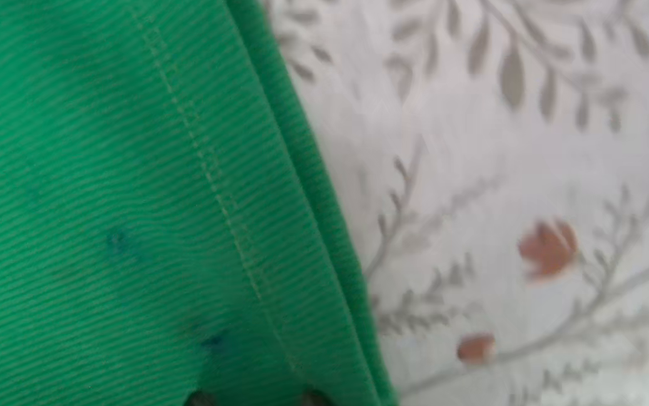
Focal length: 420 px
| the point at (245, 232) camera distance (inches) | 3 |
| the point at (89, 308) camera distance (inches) | 3 |
| the point at (251, 374) camera distance (inches) | 4 |
| the point at (300, 255) camera distance (inches) | 3 |
| the point at (21, 45) camera distance (inches) | 3 |
| the point at (589, 339) camera distance (inches) | 4 |
| the point at (517, 122) camera distance (inches) | 3 |
| the point at (21, 45) to the point at (251, 374) straight line (inches) | 3 |
